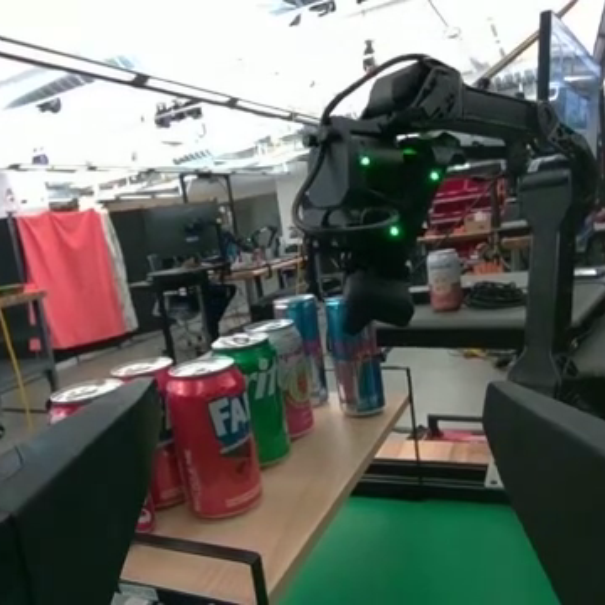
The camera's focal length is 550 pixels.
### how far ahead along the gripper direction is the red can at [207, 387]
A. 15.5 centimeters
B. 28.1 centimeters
B.

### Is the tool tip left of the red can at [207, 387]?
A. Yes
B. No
B.

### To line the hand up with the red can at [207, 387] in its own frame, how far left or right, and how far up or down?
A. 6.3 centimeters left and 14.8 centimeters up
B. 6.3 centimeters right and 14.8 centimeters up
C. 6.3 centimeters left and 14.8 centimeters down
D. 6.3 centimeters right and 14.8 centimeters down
C.

